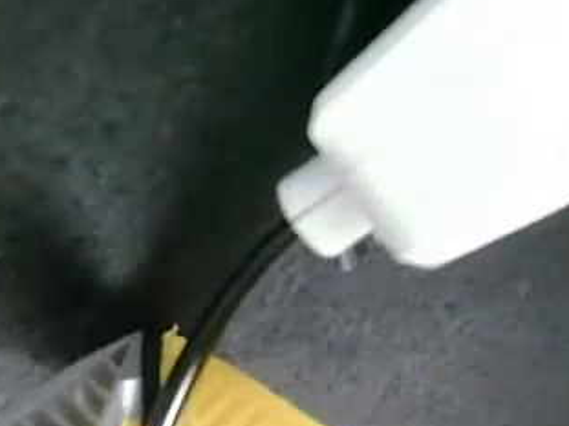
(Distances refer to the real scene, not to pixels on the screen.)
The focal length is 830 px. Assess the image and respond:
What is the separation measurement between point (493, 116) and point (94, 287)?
0.064m

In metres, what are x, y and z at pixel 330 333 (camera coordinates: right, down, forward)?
(0.008, 0.023, 0.157)

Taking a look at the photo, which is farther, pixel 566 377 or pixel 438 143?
pixel 566 377

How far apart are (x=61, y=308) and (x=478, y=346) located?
91mm

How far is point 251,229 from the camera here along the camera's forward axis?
13.0 centimetres

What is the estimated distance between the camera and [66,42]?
9.6 cm

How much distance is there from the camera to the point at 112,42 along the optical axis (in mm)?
99

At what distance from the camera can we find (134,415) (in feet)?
0.380

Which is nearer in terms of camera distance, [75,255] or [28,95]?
[28,95]

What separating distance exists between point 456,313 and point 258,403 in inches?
2.51

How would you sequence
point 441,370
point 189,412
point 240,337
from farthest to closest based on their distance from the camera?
point 441,370 > point 240,337 > point 189,412

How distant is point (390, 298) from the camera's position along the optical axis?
0.510ft

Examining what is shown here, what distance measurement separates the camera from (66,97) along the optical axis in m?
0.101

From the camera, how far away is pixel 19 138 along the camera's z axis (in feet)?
0.336

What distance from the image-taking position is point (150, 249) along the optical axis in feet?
0.409

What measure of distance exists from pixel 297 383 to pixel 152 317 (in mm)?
41

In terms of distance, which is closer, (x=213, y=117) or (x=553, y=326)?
(x=213, y=117)

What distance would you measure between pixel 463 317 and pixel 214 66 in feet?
0.280

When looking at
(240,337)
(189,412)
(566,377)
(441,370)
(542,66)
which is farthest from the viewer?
(566,377)

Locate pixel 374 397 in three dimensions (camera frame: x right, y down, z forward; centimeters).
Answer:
(1.9, 3.9, 17.9)

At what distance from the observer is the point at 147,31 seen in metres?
0.099

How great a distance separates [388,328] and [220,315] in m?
0.056

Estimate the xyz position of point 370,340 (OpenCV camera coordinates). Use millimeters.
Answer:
(16, 25, 163)
